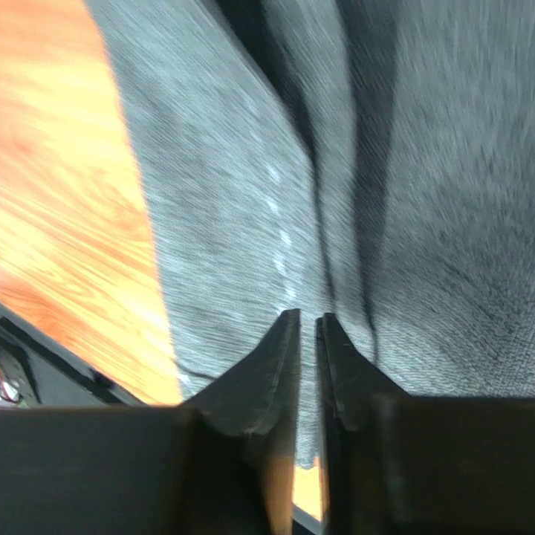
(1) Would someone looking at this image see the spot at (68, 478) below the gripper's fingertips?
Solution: Yes
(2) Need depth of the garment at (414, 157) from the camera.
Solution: Approximately 4.9 inches
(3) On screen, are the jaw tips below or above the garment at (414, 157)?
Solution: Below
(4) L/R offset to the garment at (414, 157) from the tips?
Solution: Right: 1.1 inches
